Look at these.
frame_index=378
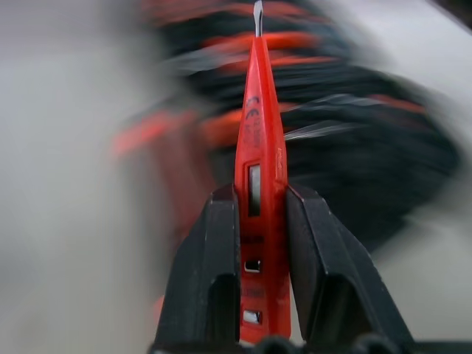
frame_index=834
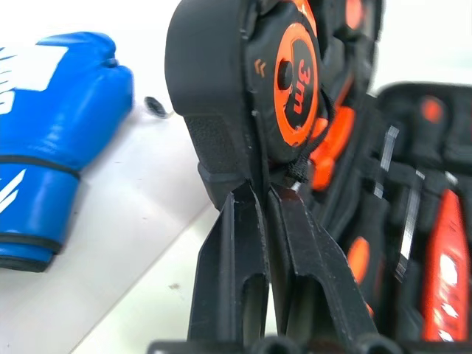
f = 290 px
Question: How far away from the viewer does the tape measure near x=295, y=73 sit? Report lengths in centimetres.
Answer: 10

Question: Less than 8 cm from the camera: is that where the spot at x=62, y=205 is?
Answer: No

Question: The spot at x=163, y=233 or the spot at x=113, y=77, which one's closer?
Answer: spot at x=163, y=233

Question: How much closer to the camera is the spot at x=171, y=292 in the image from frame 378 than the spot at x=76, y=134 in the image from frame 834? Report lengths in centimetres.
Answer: 14

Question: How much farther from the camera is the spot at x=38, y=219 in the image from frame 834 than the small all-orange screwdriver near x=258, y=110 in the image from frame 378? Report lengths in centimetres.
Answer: 7

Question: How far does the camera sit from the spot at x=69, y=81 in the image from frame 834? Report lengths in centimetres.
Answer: 20

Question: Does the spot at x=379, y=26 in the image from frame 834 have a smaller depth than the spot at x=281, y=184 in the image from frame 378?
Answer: No

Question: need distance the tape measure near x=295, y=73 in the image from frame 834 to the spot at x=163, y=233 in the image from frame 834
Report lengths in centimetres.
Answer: 13

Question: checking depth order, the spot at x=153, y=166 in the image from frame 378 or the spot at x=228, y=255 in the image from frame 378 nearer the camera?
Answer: spot at x=228, y=255 in the image from frame 378

